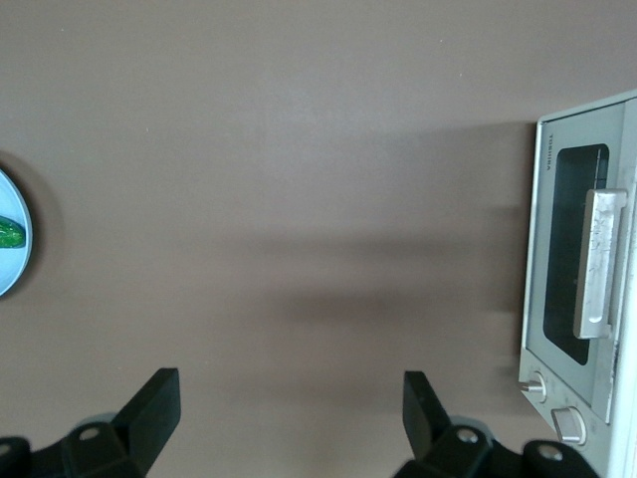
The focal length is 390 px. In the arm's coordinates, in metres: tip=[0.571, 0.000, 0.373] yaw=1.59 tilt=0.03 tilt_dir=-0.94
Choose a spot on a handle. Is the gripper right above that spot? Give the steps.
Handle: at (599, 263)
Spot straight below the gripper: (324, 238)
Offset right in the image: about 0.245 m
Offset up in the image: about 0.001 m
Image right, in the arm's axes = (cos(yaw), sin(yaw)) = (cos(1.59), sin(1.59)) = (-0.019, 1.000)
Image up, in the arm's axes = (-sin(yaw), cos(yaw)) = (-1.000, -0.019)
Move = offset right * image right + offset up * image up = 0.245 * (-0.019, 1.000) + 0.001 * (-1.000, -0.019) = (-0.006, 0.245) m
Goal = tip + move = (0.571, 0.000) + (-0.006, 0.245) = (0.565, 0.245) m
Length of the move = sqrt((-0.006)^2 + 0.245^2) = 0.245 m
Lined up (within 0.02 m)? 0.245 >= 0.02, so no
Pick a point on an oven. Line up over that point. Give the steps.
Oven: at (622, 250)
Spot straight below the gripper: (324, 238)
Offset right in the image: about 0.259 m
Offset up in the image: about 0.014 m, after correcting for the viewing angle (in raw pixels, the point is below the landing spot)
Image right, in the arm's axes = (cos(yaw), sin(yaw)) = (cos(1.59), sin(1.59)) = (-0.019, 1.000)
Image up, in the arm's axes = (-sin(yaw), cos(yaw)) = (-1.000, -0.019)
Move = offset right * image right + offset up * image up = 0.259 * (-0.019, 1.000) + 0.014 * (-1.000, -0.019) = (-0.019, 0.259) m
Goal = tip + move = (0.571, 0.000) + (-0.019, 0.259) = (0.552, 0.259) m
Length of the move = sqrt((-0.019)^2 + 0.259^2) = 0.260 m
Lined up before the move (within 0.02 m)? 0.260 >= 0.02, so no
